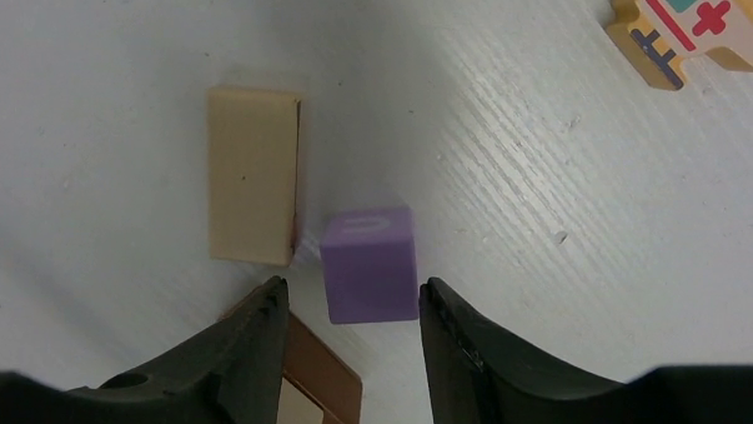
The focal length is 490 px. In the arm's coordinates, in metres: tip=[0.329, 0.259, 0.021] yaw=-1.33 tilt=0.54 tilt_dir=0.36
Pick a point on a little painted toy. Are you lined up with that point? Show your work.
Little painted toy: pixel (684, 8)
Going straight down, the gripper lands at: (354, 278)
Offset right in the image ≈ 0.095 m
Offset up in the image ≈ 0.080 m
Image right, in the arm's axes = (cos(yaw), sin(yaw)) = (cos(-1.33), sin(-1.33)) = (0.238, -0.971)
Image up, in the arm's axes = (-sin(yaw), cos(yaw)) = (0.971, 0.238)
Move = offset right × image right + offset up × image up = 0.095 × (0.238, -0.971) + 0.080 × (0.971, 0.238) = (0.100, -0.073) m
New position = tip + move = (0.329, 0.259) + (0.100, -0.073) = (0.429, 0.186) m
Distance to move = √(0.100² + (-0.073)²) = 0.124 m
Lined up (within 0.02 m)? 0.124 ≥ 0.02, so no
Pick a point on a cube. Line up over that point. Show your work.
Cube: pixel (369, 264)
Going straight down, the gripper lands at: (354, 278)
Offset right in the image ≈ 0.004 m
Offset up in the image ≈ 0.005 m
Image right, in the arm's axes = (cos(yaw), sin(yaw)) = (cos(-1.33), sin(-1.33)) = (0.238, -0.971)
Image up, in the arm's axes = (-sin(yaw), cos(yaw)) = (0.971, 0.238)
Move = offset right × image right + offset up × image up = 0.004 × (0.238, -0.971) + 0.005 × (0.971, 0.238) = (0.006, -0.003) m
New position = tip + move = (0.329, 0.259) + (0.006, -0.003) = (0.335, 0.256) m
Distance to move = √(0.006² + (-0.003)²) = 0.007 m
Lined up already (within 0.02 m)? 0.007 < 0.02, so yes
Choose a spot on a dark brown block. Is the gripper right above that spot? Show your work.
Dark brown block: pixel (329, 380)
Going straight down, the gripper lands at: (354, 278)
Offset right in the image ≈ -0.012 m
Offset up in the image ≈ -0.049 m
Image right, in the arm's axes = (cos(yaw), sin(yaw)) = (cos(-1.33), sin(-1.33)) = (0.238, -0.971)
Image up, in the arm's axes = (-sin(yaw), cos(yaw)) = (0.971, 0.238)
Move = offset right × image right + offset up × image up = -0.012 × (0.238, -0.971) + (-0.049) × (0.971, 0.238) = (-0.050, 0.000) m
New position = tip + move = (0.329, 0.259) + (-0.050, 0.000) = (0.279, 0.259) m
Distance to move = √((-0.050)² + 0.000²) = 0.050 m
Lined up (within 0.02 m)? 0.050 ≥ 0.02, so no
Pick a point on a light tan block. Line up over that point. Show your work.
Light tan block: pixel (254, 174)
Going straight down, the gripper lands at: (354, 278)
Offset right in the image ≈ -0.034 m
Offset up in the image ≈ 0.030 m
Image right, in the arm's axes = (cos(yaw), sin(yaw)) = (cos(-1.33), sin(-1.33)) = (0.238, -0.971)
Image up, in the arm's axes = (-sin(yaw), cos(yaw)) = (0.971, 0.238)
Move = offset right × image right + offset up × image up = -0.034 × (0.238, -0.971) + 0.030 × (0.971, 0.238) = (0.021, 0.040) m
New position = tip + move = (0.329, 0.259) + (0.021, 0.040) = (0.350, 0.299) m
Distance to move = √(0.021² + 0.040²) = 0.045 m
Lined up already (within 0.02 m)? 0.045 ≥ 0.02, so no
